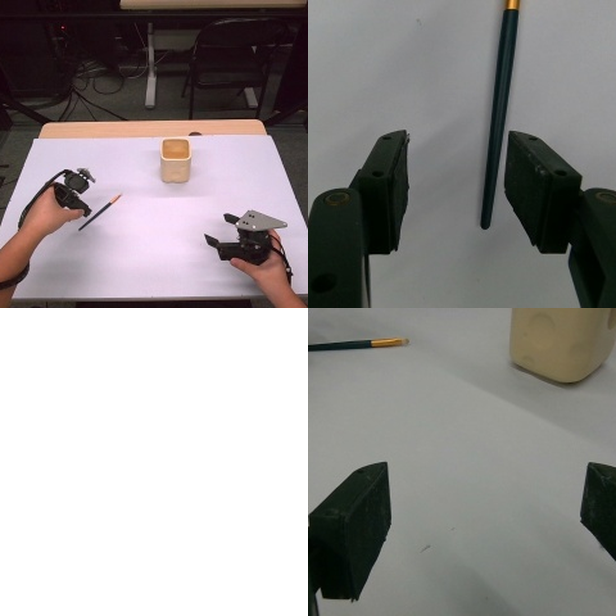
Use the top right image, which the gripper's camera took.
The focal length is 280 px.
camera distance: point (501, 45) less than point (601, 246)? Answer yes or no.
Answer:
no
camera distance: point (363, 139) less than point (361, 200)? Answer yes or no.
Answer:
no
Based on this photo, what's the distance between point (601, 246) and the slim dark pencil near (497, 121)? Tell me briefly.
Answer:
8.9 centimeters or so.
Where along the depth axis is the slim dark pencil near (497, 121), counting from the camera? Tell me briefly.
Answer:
Roughly 14.3 centimeters from the viewpoint.
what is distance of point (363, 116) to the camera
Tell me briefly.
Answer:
14.7 centimeters or so.
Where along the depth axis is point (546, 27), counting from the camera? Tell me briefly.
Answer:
Looks like 14.3 centimeters.
